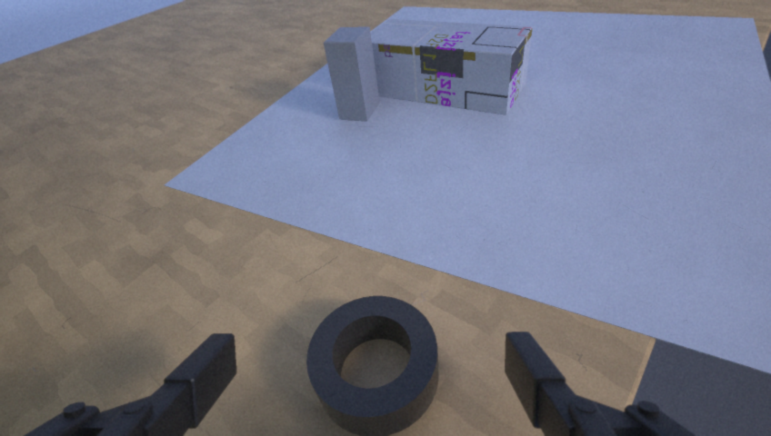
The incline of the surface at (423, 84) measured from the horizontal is 90 deg.
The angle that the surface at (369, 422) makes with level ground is 90 deg.
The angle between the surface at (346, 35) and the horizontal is 0 deg.
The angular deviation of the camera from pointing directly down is 48 deg.
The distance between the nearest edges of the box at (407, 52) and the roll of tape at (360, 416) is 0.200 metres.
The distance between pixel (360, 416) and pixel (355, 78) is 0.244 metres.
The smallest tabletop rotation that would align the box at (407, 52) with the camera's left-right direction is 29 deg.
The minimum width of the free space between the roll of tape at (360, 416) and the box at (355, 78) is 0.190 metres.
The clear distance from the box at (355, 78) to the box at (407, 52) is 0.011 metres.
